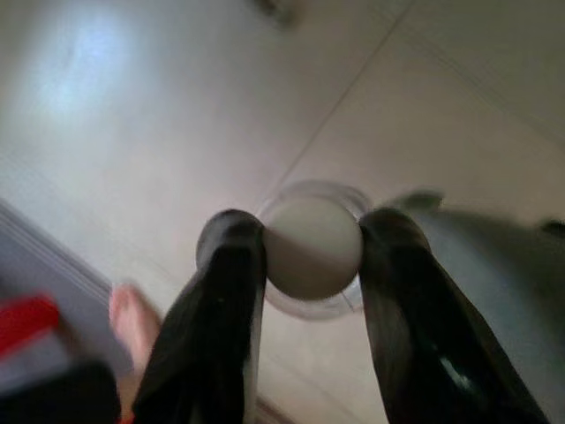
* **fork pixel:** No fork visible.
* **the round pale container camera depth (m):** 0.089
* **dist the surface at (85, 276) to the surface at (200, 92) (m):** 0.429
